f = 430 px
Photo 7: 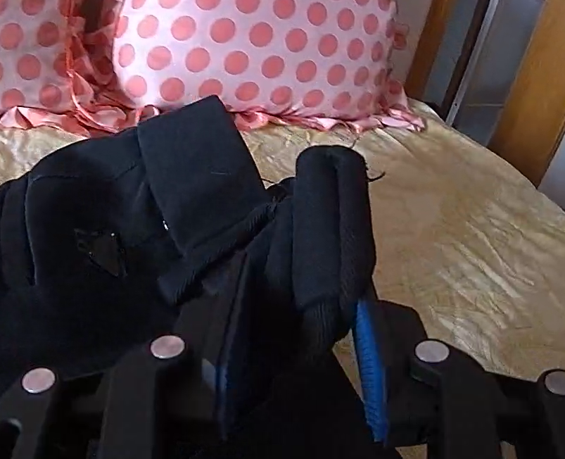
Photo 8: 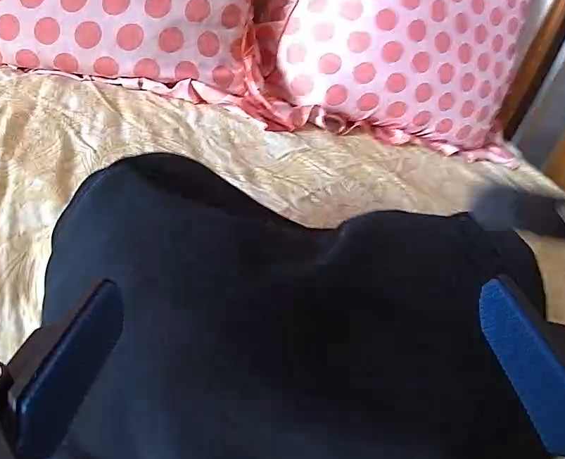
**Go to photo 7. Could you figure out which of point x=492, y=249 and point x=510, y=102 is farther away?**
point x=510, y=102

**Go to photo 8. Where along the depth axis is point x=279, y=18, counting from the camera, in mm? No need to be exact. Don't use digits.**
four hundred ninety-nine millimetres

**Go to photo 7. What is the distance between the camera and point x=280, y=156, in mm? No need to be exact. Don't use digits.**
four hundred seventy-two millimetres

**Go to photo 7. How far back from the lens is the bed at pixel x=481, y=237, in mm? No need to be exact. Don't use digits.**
four hundred thirty millimetres

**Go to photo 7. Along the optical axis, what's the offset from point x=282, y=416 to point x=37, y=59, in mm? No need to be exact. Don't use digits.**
one hundred sixty-five millimetres

